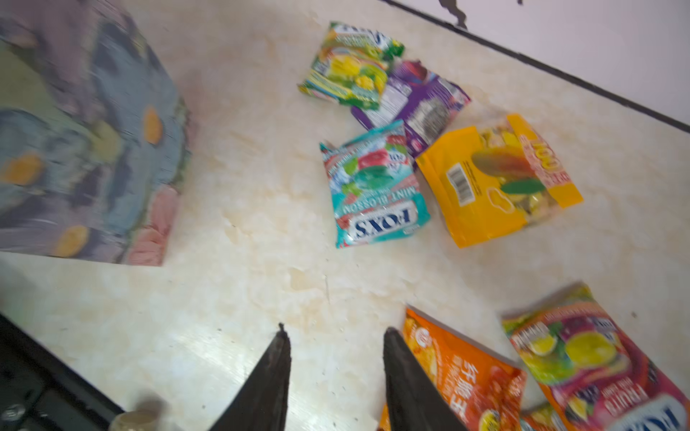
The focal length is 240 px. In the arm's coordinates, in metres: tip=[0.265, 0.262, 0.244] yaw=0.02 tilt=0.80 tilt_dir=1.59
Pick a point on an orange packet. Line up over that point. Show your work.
Orange packet: pixel (478, 380)
Spot straight below the gripper: (334, 308)
Offset right in the picture ≈ 0.165 m
Offset up in the picture ≈ -0.073 m
Picture right, in the arm's axes = (cos(yaw), sin(yaw)) = (cos(0.02), sin(0.02)) = (1.000, 0.020)
Picture up, in the arm's axes = (-sin(yaw), cos(yaw)) = (-0.020, 1.000)
Move = offset right × picture right + offset up × picture up = 0.165 × (1.000, 0.020) + (-0.073) × (-0.020, 1.000) = (0.166, -0.070) m
New position = tip + move = (0.265, 0.262) + (0.166, -0.070) = (0.431, 0.192) m
Length of the move = √(0.166² + (-0.070)²) = 0.180 m
Lined up before moving (within 0.02 m)? 0.180 ≥ 0.02, so no
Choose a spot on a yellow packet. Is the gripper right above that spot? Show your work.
Yellow packet: pixel (494, 172)
Spot straight below the gripper: (334, 308)
Offset right in the picture ≈ 0.204 m
Offset up in the picture ≈ 0.149 m
Picture right, in the arm's axes = (cos(yaw), sin(yaw)) = (cos(0.02), sin(0.02)) = (1.000, 0.020)
Picture up, in the arm's axes = (-sin(yaw), cos(yaw)) = (-0.020, 1.000)
Move = offset right × picture right + offset up × picture up = 0.204 × (1.000, 0.020) + 0.149 × (-0.020, 1.000) = (0.201, 0.153) m
New position = tip + move = (0.265, 0.262) + (0.201, 0.153) = (0.466, 0.415) m
Length of the move = √(0.201² + 0.153²) = 0.253 m
Lined up (within 0.02 m)? 0.253 ≥ 0.02, so no
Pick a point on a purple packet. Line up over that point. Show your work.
Purple packet: pixel (425, 101)
Spot straight below the gripper: (334, 308)
Offset right in the picture ≈ 0.139 m
Offset up in the picture ≈ 0.270 m
Picture right, in the arm's axes = (cos(yaw), sin(yaw)) = (cos(0.02), sin(0.02)) = (1.000, 0.020)
Picture up, in the arm's axes = (-sin(yaw), cos(yaw)) = (-0.020, 1.000)
Move = offset right × picture right + offset up × picture up = 0.139 × (1.000, 0.020) + 0.270 × (-0.020, 1.000) = (0.134, 0.273) m
New position = tip + move = (0.265, 0.262) + (0.134, 0.273) = (0.399, 0.535) m
Length of the move = √(0.134² + 0.273²) = 0.304 m
Lined up before moving (within 0.02 m)? 0.304 ≥ 0.02, so no
